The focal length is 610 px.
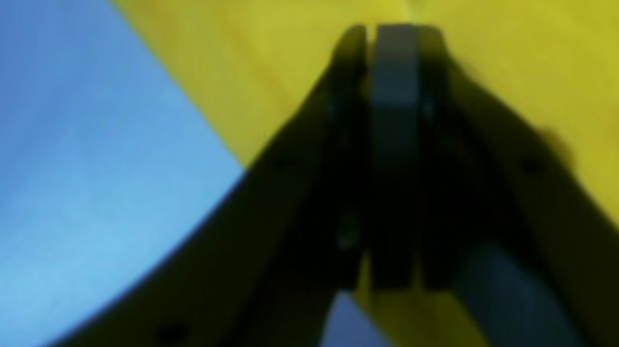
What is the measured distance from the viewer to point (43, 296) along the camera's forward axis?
0.191 metres

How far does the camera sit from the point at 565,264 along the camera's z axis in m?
0.063

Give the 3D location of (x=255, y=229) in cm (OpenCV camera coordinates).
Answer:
(-0.6, 0.6, 7.4)

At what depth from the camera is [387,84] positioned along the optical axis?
93 mm

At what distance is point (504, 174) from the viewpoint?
7.7 cm

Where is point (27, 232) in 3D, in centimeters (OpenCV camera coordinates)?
(-7.8, 1.6, 19.0)

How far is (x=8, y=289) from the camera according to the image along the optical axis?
194mm

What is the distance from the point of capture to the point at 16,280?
0.193 metres

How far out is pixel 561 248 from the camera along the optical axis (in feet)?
0.215

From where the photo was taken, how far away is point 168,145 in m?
0.174

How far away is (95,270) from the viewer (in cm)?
18.6
